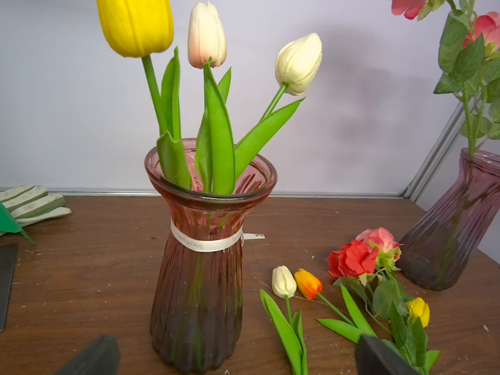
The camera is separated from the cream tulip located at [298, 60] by 19.4 cm.
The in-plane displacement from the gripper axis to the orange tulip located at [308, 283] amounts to 11.3 cm right and 18.7 cm down.
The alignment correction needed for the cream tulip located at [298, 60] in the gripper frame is 5.1 cm right and 9.1 cm up.
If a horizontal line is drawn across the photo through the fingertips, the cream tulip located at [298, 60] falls above it.
